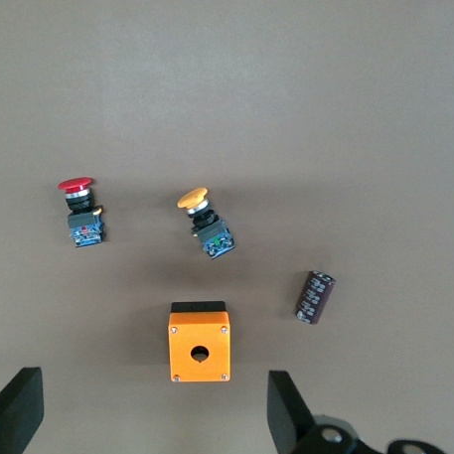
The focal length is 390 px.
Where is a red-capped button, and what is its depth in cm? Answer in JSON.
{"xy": [76, 184], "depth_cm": 43.9}
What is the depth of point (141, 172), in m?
0.461
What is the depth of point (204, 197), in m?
0.447
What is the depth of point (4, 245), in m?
0.491
